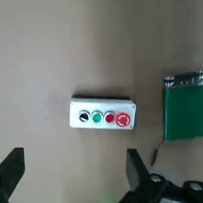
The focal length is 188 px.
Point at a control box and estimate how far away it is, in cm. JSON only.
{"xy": [102, 114], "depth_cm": 48.7}
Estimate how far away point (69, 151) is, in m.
0.59
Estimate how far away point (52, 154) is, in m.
0.59
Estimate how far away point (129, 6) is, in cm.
48.5
